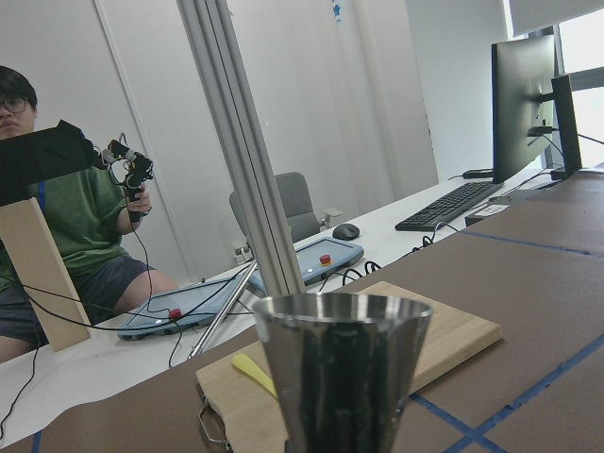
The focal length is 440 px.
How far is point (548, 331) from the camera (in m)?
0.511
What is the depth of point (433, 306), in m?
0.606
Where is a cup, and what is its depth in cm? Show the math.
Pixel: (341, 368)
Edge pixels: (271, 372), (413, 372)
Size in pixels = 413 - 271 = 142 px
Real size: about 5.5 cm
Depth = focal length * real size / size in pixels = 440 * 5.5 / 142 = 17.0 cm
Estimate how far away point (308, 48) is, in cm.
274.2
